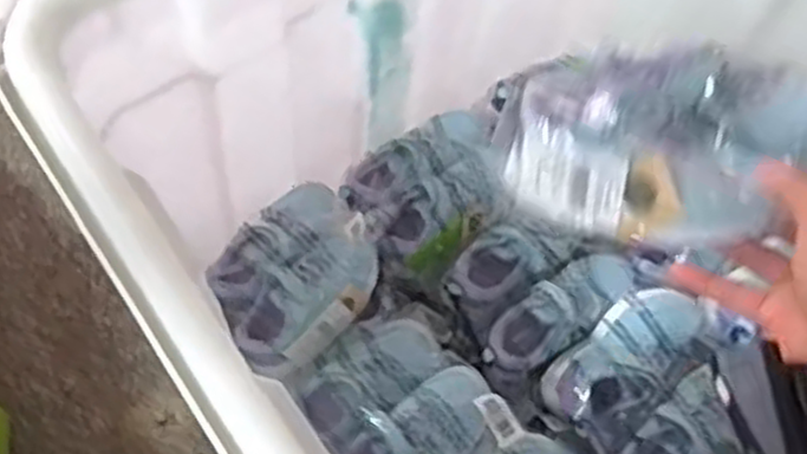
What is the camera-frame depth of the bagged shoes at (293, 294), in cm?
90.8
